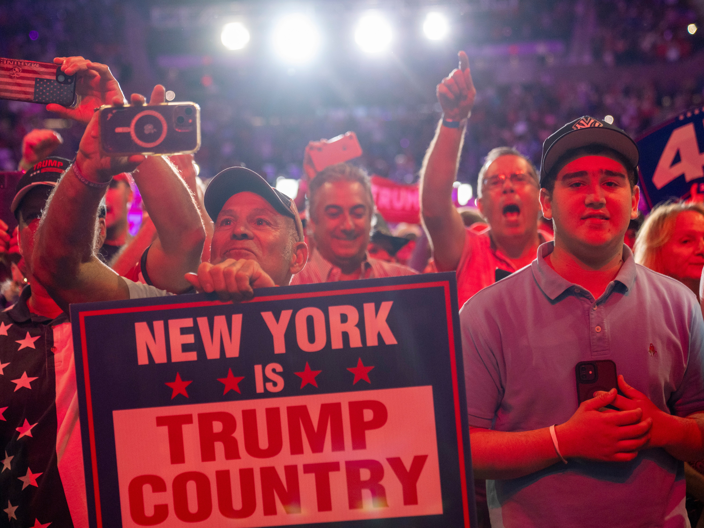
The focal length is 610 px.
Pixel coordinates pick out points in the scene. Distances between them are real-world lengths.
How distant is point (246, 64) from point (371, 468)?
20.1 metres

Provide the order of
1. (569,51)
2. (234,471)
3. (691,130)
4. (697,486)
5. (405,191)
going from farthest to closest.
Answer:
(569,51) > (405,191) > (691,130) > (697,486) > (234,471)

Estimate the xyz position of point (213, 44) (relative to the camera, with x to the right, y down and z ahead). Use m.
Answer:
(-4.51, -7.13, 19.53)

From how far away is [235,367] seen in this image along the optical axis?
1317 millimetres

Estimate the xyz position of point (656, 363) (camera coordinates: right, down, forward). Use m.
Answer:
(0.74, 0.24, 1.50)

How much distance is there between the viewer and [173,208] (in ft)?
5.55

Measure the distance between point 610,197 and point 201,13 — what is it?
1956 cm

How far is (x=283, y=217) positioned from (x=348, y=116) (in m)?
17.4

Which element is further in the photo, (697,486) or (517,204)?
(517,204)

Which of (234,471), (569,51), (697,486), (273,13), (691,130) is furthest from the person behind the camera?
(569,51)

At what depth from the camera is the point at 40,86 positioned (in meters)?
1.49

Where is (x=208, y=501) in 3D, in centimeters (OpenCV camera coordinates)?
(-31, 51, 129)

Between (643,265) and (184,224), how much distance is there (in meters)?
1.55

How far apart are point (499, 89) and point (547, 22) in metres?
3.26

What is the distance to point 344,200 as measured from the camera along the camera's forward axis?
9.29ft

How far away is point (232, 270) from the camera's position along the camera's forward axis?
1310 mm

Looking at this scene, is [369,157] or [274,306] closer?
[274,306]

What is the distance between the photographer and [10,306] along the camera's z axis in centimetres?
203

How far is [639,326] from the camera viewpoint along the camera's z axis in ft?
4.98

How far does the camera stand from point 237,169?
5.83 ft

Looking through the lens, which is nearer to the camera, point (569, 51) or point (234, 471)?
point (234, 471)

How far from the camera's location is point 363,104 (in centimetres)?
1955

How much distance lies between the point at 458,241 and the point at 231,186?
120 centimetres
